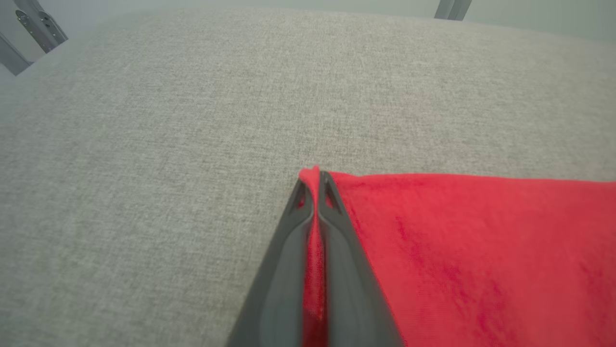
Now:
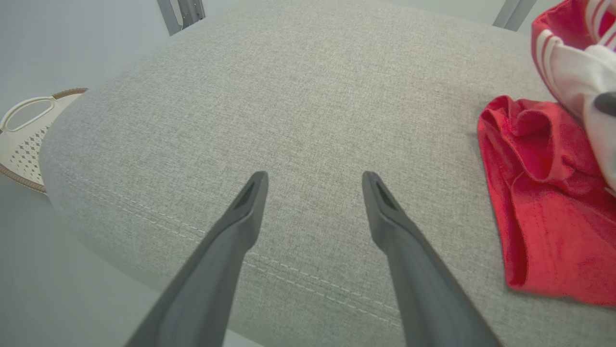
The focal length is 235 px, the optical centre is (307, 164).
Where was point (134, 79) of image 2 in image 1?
out of view
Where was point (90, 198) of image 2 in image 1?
out of view
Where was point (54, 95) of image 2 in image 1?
out of view
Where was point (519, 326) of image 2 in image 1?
out of view
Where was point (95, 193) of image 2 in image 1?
out of view
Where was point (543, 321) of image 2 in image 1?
out of view
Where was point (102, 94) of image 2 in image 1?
out of view
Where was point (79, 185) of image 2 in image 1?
out of view
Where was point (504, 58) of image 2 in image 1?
[518, 146]
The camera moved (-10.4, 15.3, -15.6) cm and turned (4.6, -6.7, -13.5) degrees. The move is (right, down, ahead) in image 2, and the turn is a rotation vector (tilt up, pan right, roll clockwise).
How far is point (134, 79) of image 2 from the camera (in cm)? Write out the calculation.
Same point in image 1: out of view, so can't triangulate
Estimated depth ≈ 22.9 cm
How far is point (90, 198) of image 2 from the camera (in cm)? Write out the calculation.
Same point in image 1: out of view, so can't triangulate
Estimated depth ≈ 17.7 cm
